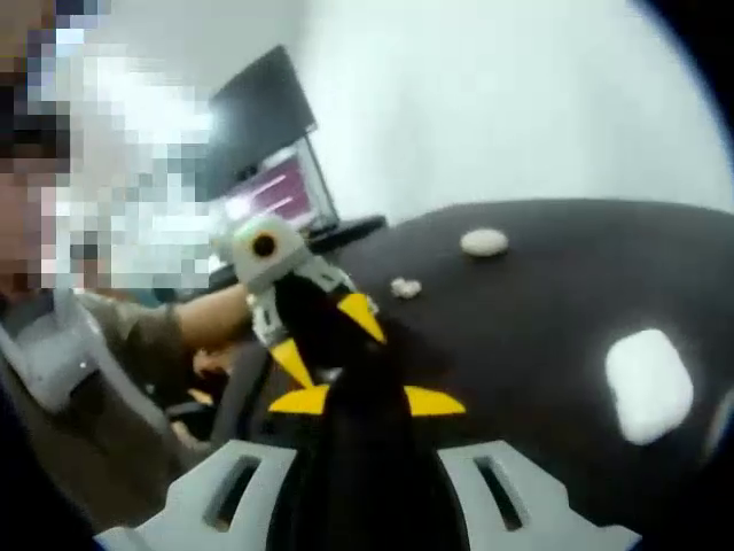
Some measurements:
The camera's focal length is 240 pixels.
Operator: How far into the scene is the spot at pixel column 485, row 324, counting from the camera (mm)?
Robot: 163 mm
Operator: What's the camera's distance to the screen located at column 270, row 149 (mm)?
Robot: 673 mm
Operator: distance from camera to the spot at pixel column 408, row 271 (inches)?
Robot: 13.2 in
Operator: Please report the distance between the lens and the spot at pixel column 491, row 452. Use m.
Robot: 0.049 m
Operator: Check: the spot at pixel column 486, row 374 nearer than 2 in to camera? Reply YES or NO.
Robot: NO
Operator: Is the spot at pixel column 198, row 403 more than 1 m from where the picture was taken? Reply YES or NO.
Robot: NO
